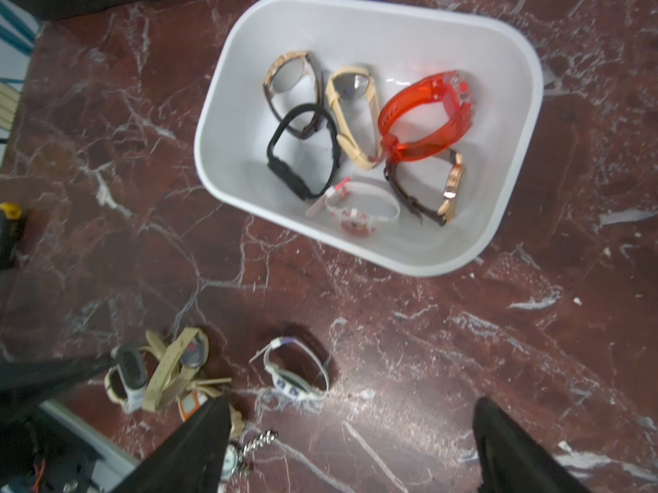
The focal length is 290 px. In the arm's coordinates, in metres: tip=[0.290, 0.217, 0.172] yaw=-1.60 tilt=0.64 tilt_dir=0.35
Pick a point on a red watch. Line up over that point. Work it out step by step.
Red watch: pixel (444, 87)
Going straight down, the gripper lands at: (395, 336)
Error right in the picture ≈ 0.045 m
Error up in the picture ≈ 0.189 m
Picture right, in the arm's axes = (cos(yaw), sin(yaw)) = (cos(-1.60), sin(-1.60)) = (-0.029, -1.000)
Picture up, in the arm's axes = (-sin(yaw), cos(yaw)) = (1.000, -0.029)
Move = error right × picture right + error up × picture up = 0.045 × (-0.029, -1.000) + 0.189 × (1.000, -0.029) = (0.188, -0.050) m
Goal = tip + move = (0.290, 0.217) + (0.188, -0.050) = (0.478, 0.167) m
Distance to move = √(0.188² + (-0.050)²) = 0.195 m
Lined up before moving (within 0.02 m)? 0.195 ≥ 0.02, so no
